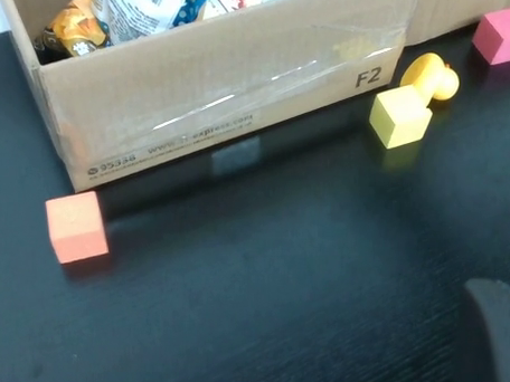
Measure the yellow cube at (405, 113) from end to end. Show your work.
Actual size ≈ 5.0 cm
Edge pixels: (372, 125), (426, 107)
Size in the image = √((426 - 372)² + (125 - 107)²) = 57 px
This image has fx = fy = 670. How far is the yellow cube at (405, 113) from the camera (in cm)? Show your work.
Distance = focal length × actual size / size in the image = 670 × 5.0 / 57 = 58.8 cm
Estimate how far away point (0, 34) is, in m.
0.672
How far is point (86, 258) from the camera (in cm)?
52.7
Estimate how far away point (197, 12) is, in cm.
50.3
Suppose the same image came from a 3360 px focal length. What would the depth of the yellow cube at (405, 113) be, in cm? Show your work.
Distance = focal length × actual size / size in the image = 3360 × 5.0 / 57 = 294.7 cm
